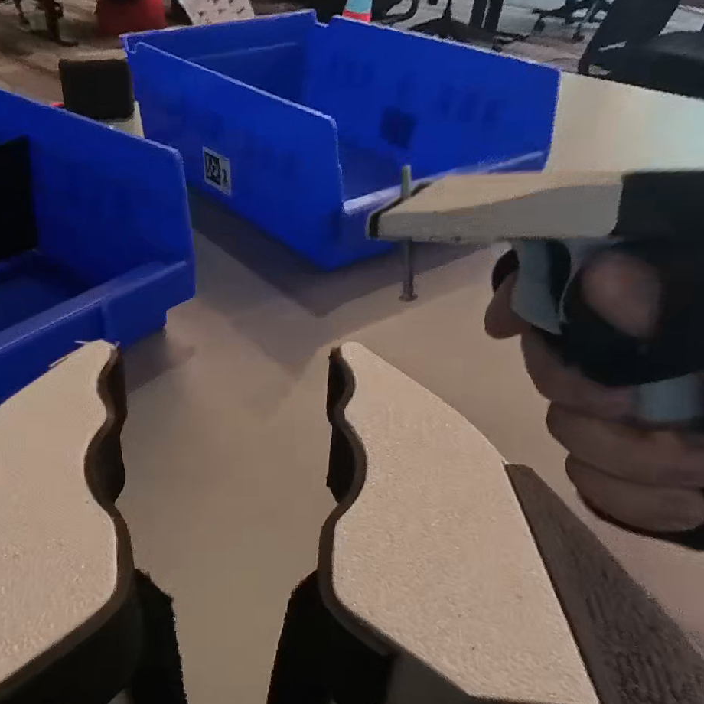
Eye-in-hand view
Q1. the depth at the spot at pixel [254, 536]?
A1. 24.9 cm

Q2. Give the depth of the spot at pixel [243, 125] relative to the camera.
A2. 42.9 cm

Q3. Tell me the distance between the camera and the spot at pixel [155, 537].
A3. 23.9 cm

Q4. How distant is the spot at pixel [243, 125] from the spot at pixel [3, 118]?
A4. 15.9 cm

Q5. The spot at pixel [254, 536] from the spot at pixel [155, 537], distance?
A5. 4.1 cm

